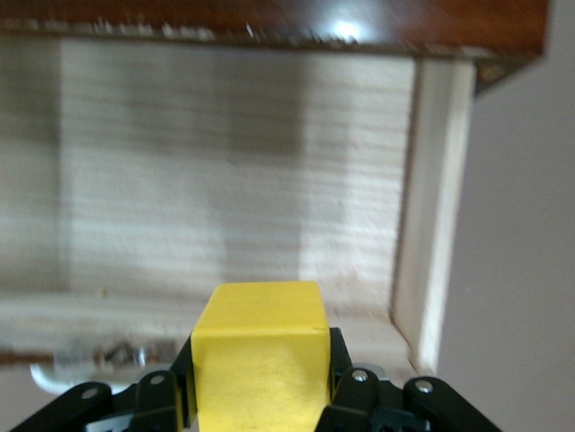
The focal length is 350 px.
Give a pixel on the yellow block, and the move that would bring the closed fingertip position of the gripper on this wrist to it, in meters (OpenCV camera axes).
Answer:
[261,355], offset (0.001, -0.009, -0.035)

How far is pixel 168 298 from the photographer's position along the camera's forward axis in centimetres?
24.5

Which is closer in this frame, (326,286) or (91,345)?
(91,345)

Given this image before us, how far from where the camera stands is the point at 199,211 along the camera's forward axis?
9.41 inches

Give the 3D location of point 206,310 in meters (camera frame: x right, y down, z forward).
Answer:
(-0.035, 0.039, 0.147)

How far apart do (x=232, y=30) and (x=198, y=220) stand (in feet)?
0.44

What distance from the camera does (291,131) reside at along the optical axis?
0.768 feet

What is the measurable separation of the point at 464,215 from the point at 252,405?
0.24 m

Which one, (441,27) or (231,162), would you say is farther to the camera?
(231,162)

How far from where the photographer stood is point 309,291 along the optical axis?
6.43 inches

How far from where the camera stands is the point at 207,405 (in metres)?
0.13

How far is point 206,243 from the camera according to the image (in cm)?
24.1

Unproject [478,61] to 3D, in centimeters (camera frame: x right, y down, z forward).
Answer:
(8.5, -7.0, 15.6)

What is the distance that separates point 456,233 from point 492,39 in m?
0.19

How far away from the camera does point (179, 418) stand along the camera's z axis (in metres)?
0.10

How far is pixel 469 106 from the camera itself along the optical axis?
178mm

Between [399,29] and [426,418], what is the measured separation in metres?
0.14

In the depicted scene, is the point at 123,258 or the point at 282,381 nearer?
the point at 282,381
